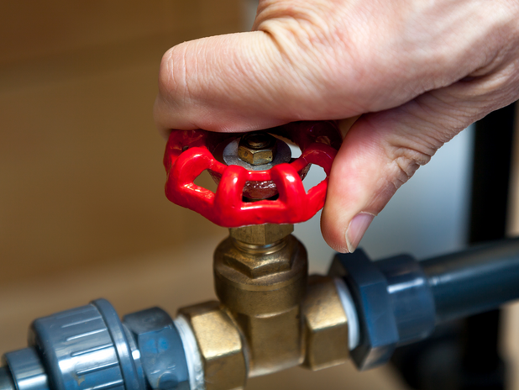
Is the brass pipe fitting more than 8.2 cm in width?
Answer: Nope
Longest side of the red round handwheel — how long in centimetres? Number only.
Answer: 5.1
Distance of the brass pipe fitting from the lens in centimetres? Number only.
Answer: 35.1
